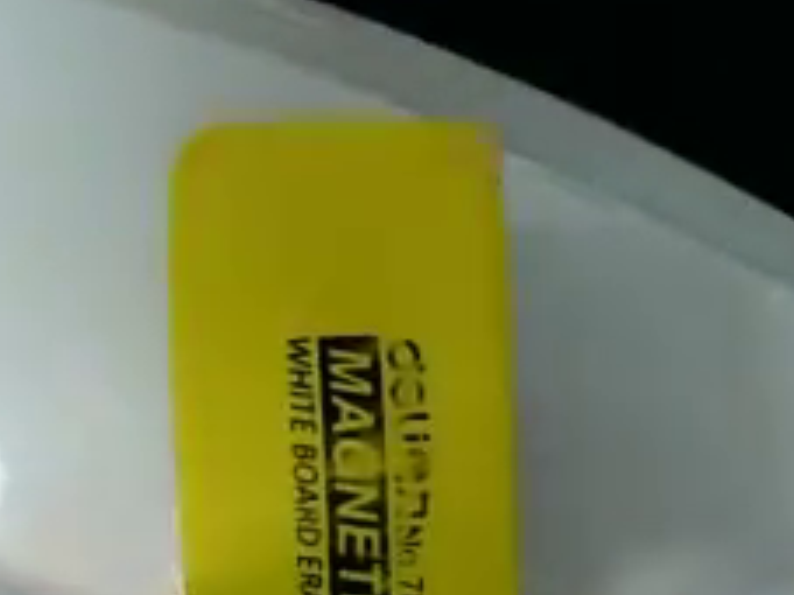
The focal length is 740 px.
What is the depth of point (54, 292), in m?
0.15
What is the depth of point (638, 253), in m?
0.16
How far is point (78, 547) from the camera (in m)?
0.15
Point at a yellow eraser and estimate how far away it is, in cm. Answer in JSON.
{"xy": [341, 246], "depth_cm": 9.5}
